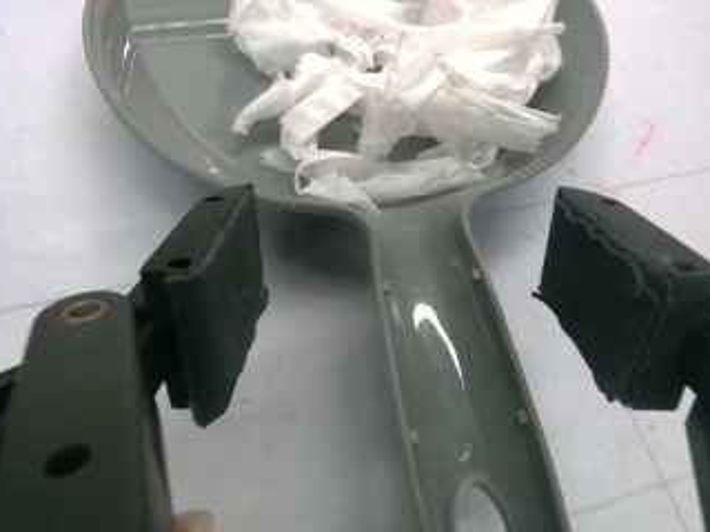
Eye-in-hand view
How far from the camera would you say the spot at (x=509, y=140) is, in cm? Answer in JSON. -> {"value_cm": 14.6}
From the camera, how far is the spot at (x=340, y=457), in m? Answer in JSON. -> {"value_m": 0.129}
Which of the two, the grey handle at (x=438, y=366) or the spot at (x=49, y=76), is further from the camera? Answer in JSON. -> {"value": "spot at (x=49, y=76)"}
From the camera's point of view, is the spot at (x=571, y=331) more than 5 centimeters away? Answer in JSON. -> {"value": true}
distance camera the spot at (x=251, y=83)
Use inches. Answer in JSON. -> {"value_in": 7.4}
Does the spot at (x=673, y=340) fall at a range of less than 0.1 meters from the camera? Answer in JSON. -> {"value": true}
